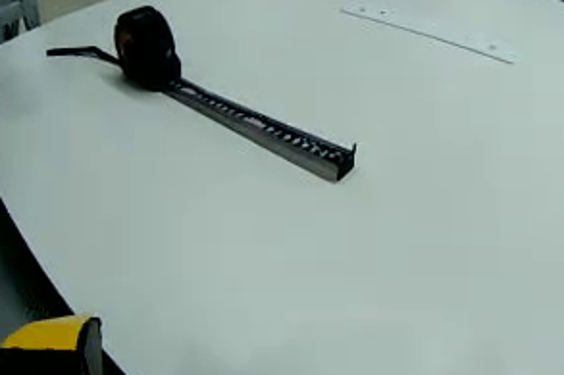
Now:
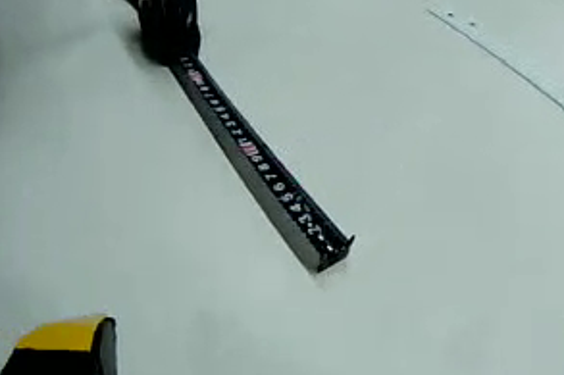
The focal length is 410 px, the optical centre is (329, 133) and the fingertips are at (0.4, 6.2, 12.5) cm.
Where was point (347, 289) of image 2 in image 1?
[361, 185]
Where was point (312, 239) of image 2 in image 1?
[327, 158]
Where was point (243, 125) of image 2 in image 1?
[242, 109]
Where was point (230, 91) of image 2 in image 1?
[220, 92]
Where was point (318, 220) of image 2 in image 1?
[324, 147]
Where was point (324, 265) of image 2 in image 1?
[341, 173]
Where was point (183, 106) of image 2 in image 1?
[186, 114]
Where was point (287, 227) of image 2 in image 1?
[303, 159]
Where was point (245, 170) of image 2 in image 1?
[256, 136]
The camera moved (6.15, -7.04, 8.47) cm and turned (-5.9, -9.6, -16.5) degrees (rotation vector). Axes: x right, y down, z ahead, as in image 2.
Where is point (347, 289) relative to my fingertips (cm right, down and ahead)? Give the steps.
Same point in image 1: (361, 185)
Lens distortion: small
Corrected for the turn = (361, 185) rotated by (5.9, 9.6, 16.5) degrees = (420, 161)
Parallax in y = 161 - 289 = -128 px
Pixels from centre = 161 - 133 = 28 px
Depth = (focal length · move down - pixels from centre · move ahead) / parallax = (410 · (-7.04) - 28 · 8.47) / (-128) = (-2886.4 - 237.16) / (-128) = -3123.56 / (-128) = 24.4 cm
Right of the camera ≈ 1.1 cm
Down from the camera ≈ 9.9 cm
From the fingertips = (right, down, depth) - fingertips = (1.1, 9.9, 24.4) - (0.4, 6.2, 12.5) = (0.7, 3.7, 11.9) cm
Would closing now pinch that exact spot? no
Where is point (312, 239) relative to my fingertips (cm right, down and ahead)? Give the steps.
Same point in image 1: (327, 158)
Lens distortion: small
Corrected for the turn = (327, 158) rotated by (5.9, 9.6, 16.5) degrees = (394, 125)
Parallax in y = 125 - 239 = -114 px
Pixels from centre = 125 - 133 = -8 px
Depth = (focal length · move down - pixels from centre · move ahead) / parallax = (410 · (-7.04) - (-8) · 8.47) / (-114) = (-2886.4 - (-67.76)) / (-114) = -2818.64 / (-114) = 24.7 cm
Right of the camera ≈ -1.1 cm
Down from the camera ≈ 6.6 cm
From the fingertips = (right, down, depth) - fingertips = (-1.1, 6.6, 24.7) - (0.4, 6.2, 12.5) = (-1.5, 0.4, 12.2) cm
Would closing now pinch that exact spot? no
